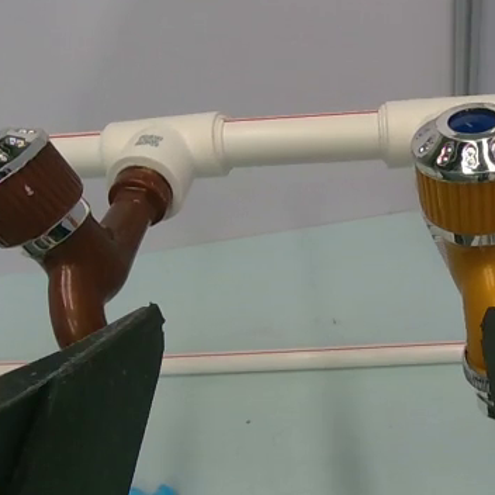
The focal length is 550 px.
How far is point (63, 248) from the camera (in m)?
0.204
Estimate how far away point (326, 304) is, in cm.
73.5
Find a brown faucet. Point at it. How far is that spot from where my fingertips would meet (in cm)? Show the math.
Where the fingertips would meet: at (321, 316), depth ≈ 14.9 cm
Brown faucet: at (14, 186), depth ≈ 18.5 cm
Ahead = object depth - fingertip depth = 18.5 - 14.9 = 3.6 cm
Right of the fingertips ≈ -10.4 cm
Down from the fingertips ≈ -4.0 cm
Straight-line distance = √(ahead² + right² + down²) = √(3.6² + (-10.4)² + (-4.0)²) = 11.7 cm
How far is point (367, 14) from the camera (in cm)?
72.3
